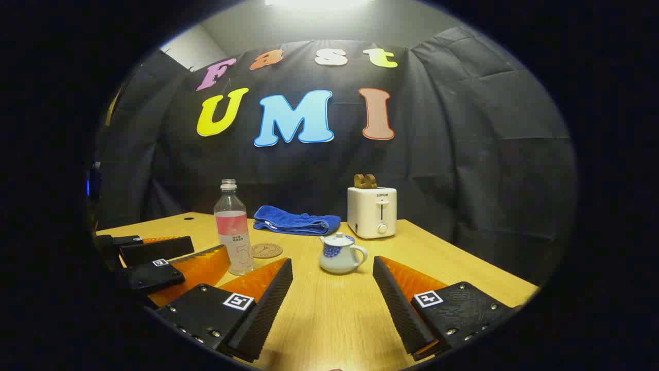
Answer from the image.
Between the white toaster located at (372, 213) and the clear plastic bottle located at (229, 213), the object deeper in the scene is the white toaster.
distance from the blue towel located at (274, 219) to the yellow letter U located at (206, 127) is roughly 63.8 centimeters
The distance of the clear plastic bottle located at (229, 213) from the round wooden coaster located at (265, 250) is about 18.7 centimeters.
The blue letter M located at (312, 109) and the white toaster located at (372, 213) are 55.7 centimeters apart.
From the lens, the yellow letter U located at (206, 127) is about 60.7 centimeters away.
